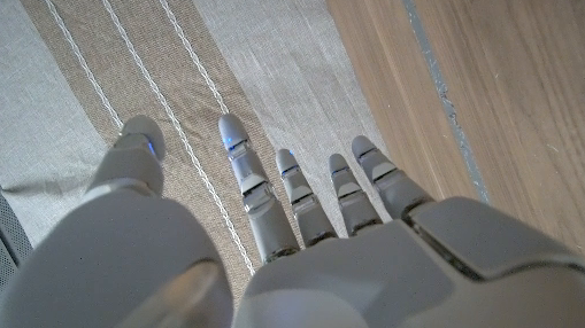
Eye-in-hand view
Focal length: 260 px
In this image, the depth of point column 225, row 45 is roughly 21.9 inches.
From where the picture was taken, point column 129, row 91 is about 22.2 inches away.
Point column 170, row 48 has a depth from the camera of 22.0 inches.
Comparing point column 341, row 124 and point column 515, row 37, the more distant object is point column 341, row 124.
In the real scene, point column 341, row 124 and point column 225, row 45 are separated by 11.5 inches, point to point.
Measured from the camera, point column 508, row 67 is 8.1 inches away.
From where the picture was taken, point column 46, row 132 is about 22.5 inches away.
